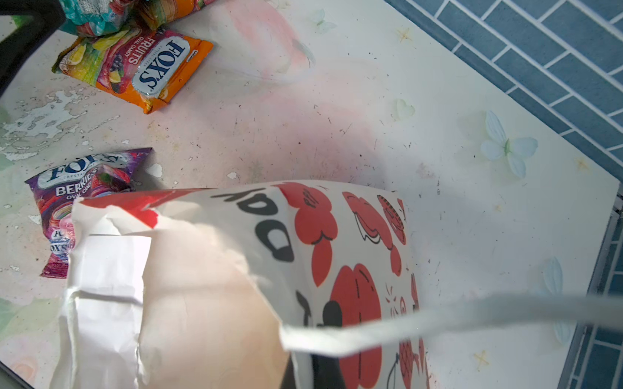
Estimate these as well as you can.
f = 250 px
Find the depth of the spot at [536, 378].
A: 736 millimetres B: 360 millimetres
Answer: B
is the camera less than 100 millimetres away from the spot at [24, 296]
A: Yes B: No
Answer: B
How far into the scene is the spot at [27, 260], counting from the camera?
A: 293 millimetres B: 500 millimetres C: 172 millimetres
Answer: A
